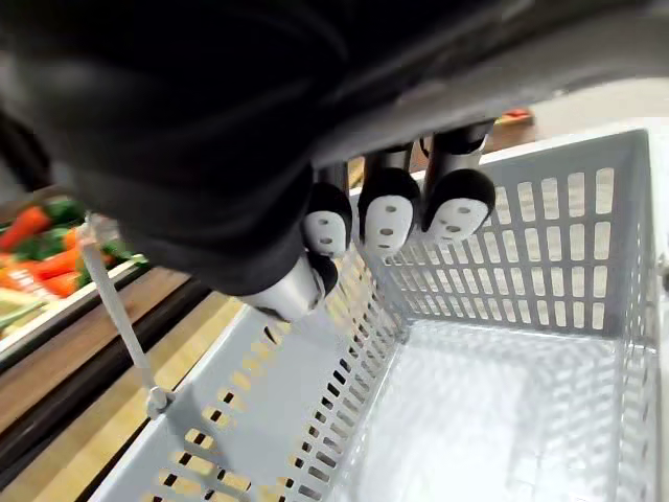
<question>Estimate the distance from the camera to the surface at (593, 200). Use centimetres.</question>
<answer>19.8 cm</answer>
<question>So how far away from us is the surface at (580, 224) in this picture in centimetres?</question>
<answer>21.1 cm</answer>
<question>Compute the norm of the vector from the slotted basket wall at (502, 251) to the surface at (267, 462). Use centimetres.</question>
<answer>24.6 cm</answer>
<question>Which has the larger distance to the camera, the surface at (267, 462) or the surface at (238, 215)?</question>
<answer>The surface at (267, 462)</answer>
